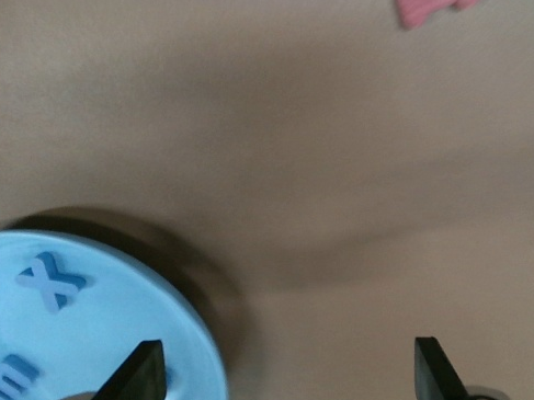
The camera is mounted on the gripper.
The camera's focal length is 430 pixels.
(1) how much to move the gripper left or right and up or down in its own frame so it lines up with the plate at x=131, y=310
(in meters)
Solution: 0.100 to the left and 0.021 down
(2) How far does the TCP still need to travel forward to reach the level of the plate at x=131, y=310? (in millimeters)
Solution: 85
